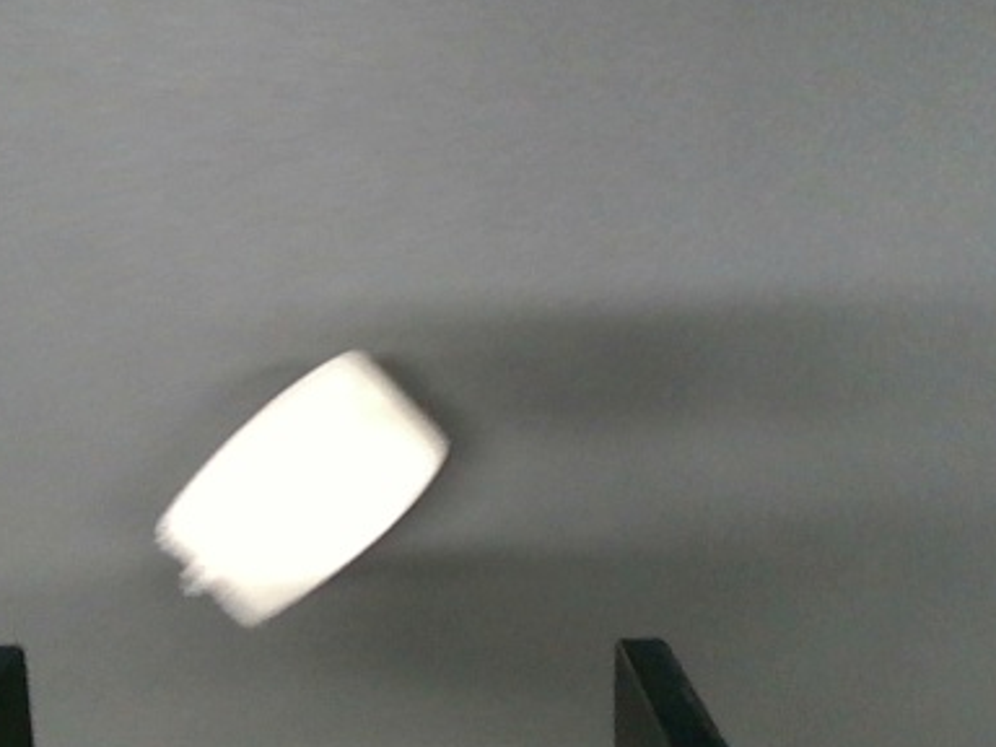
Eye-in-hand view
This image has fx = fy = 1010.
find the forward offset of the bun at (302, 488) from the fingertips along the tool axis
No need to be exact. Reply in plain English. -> Around 0.07 meters to go.
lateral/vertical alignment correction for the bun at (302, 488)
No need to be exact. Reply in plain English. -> Roughly 0.01 meters left and 0.02 meters up.
